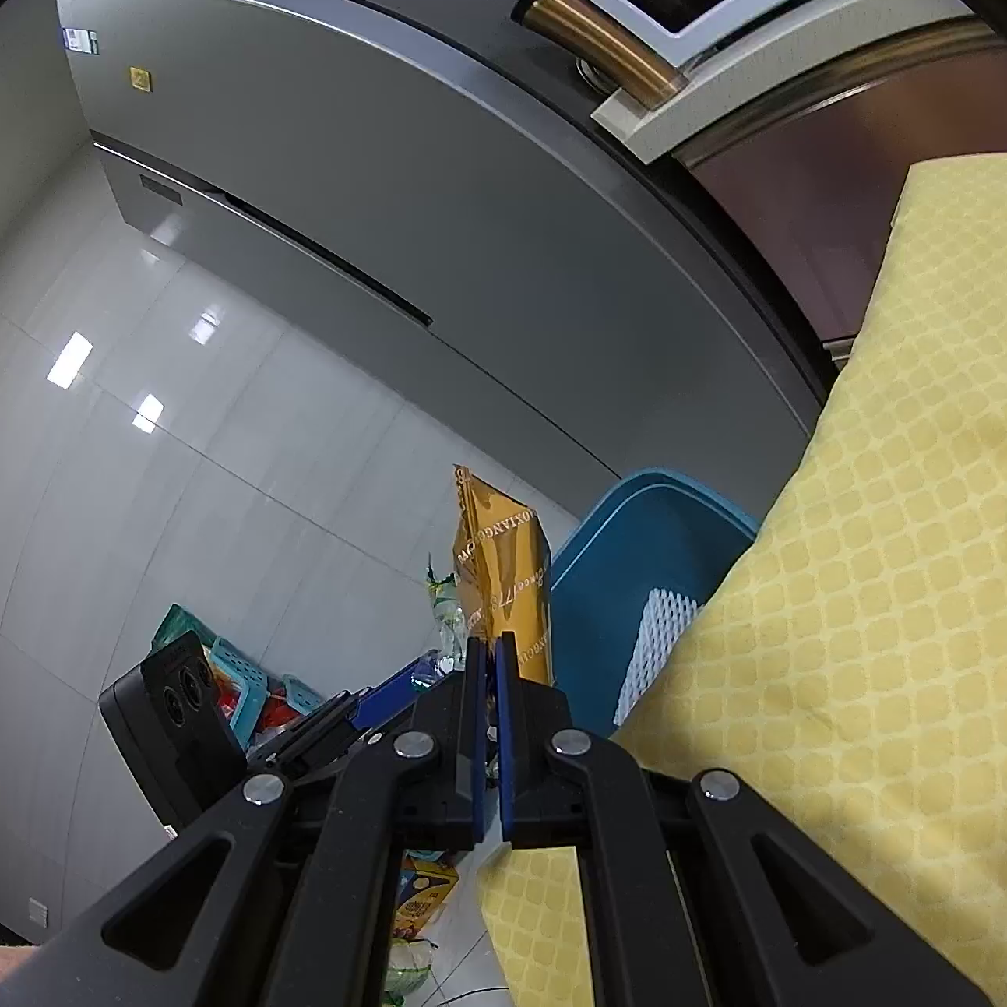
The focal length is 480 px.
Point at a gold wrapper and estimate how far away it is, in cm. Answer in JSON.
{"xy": [505, 572], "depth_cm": 13.2}
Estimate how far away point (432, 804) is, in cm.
7.0
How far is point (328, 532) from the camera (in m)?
1.225
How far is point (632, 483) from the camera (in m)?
0.328
